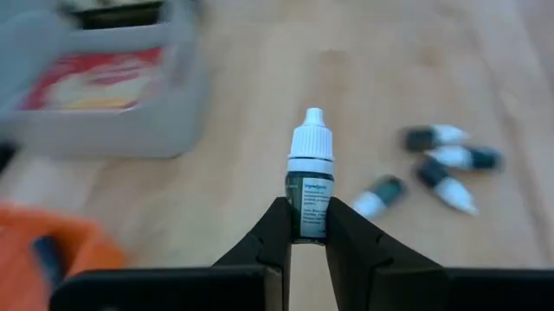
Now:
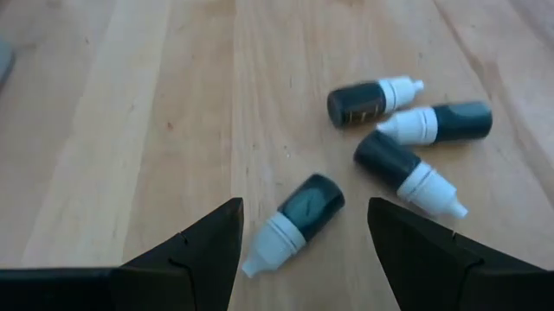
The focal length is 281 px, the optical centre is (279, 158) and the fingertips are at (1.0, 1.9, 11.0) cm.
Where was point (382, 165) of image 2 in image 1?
[430, 177]
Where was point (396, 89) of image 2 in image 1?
[446, 134]
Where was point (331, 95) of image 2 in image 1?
[404, 132]
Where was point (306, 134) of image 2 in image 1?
[387, 152]
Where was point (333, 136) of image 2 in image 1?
[404, 156]
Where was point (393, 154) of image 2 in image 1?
[438, 172]
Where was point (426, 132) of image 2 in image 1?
[463, 163]
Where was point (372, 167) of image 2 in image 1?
[425, 177]
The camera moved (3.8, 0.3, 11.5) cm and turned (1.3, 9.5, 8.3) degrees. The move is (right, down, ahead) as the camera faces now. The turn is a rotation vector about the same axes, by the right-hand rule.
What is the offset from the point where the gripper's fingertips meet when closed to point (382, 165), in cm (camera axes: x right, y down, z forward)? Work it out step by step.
Same point in image 1: (430, 177)
Lens distortion: small
Without the rotation = (430, 177) rotated by (-1.3, -9.5, -8.3) degrees = (376, 165)
Parallax in x = 376 - 382 = -6 px, too small to triangulate
Depth ≈ 12.0 cm
Right of the camera = (x - centre x) · depth / focal length = (382 - 279) · 12.0 / 281 = 4.4 cm
Down from the camera = (y - centre y) · depth / focal length = (165 - 158) · 12.0 / 281 = 0.3 cm
Offset = (right, down, depth) - fingertips = (4.4, 0.3, 12.0) - (1.0, 1.9, 11.0) = (3.4, -1.6, 1.0) cm
Is that point where the fingertips would close? no
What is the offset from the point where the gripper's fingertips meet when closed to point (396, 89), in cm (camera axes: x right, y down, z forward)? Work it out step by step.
Same point in image 1: (446, 134)
Lens distortion: small
Without the rotation = (446, 134) rotated by (-1.3, -9.5, -8.3) degrees = (384, 123)
Parallax in y = 123 - 89 = 34 px
Pixels from centre = 123 - 158 = -35 px
Depth = (focal length · move down - pixels from centre · move ahead) / parallax = (281 · 0.3 - (-35) · 11.5) / 34 = (84.3 - (-402.5)) / 34 = 486.8 / 34 = 14.3 cm
Right of the camera = (x - centre x) · depth / focal length = (396 - 279) · 14.3 / 281 = 6.0 cm
Down from the camera = (y - centre y) · depth / focal length = (89 - 158) · 14.3 / 281 = -3.5 cm
Offset = (right, down, depth) - fingertips = (6.0, -3.5, 14.3) - (1.0, 1.9, 11.0) = (5.0, -5.4, 3.3) cm
Is that point where the fingertips would close? no
